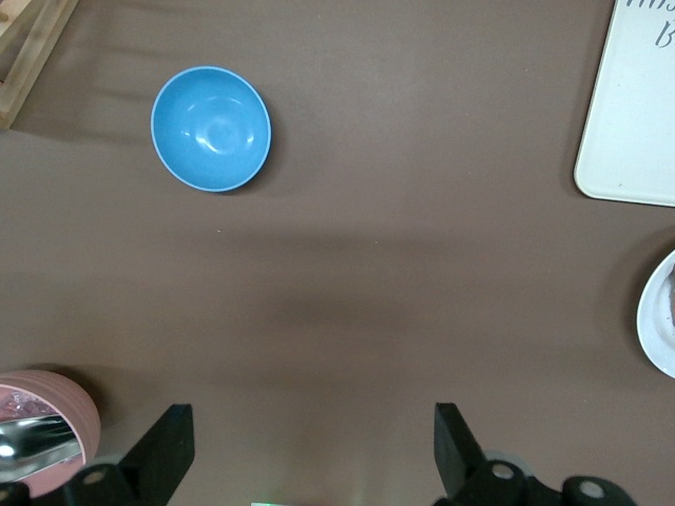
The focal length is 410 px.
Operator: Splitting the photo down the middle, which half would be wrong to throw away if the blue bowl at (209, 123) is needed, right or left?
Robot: left
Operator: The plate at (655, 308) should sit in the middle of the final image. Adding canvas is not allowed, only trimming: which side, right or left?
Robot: left
